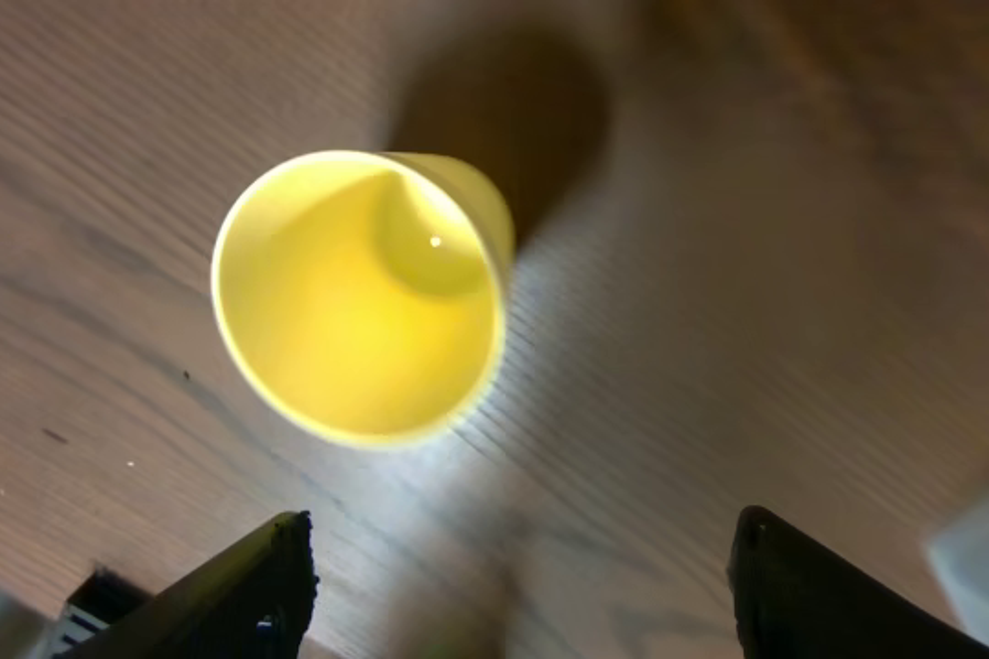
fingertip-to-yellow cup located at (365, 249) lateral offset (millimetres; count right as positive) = -53
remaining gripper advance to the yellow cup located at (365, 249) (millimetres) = 140
